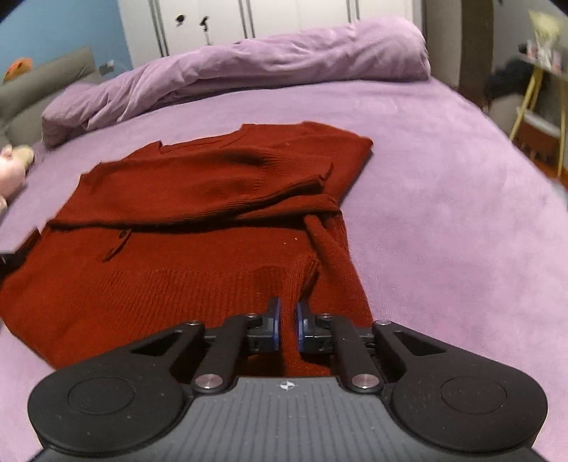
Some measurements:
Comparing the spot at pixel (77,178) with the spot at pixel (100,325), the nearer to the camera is the spot at pixel (100,325).
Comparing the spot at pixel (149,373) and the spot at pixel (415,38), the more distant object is the spot at pixel (415,38).
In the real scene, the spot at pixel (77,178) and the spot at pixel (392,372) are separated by 65.9cm, point to point.
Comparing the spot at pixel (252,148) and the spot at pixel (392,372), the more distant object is the spot at pixel (252,148).
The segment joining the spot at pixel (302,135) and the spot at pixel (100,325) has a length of 29.8cm.
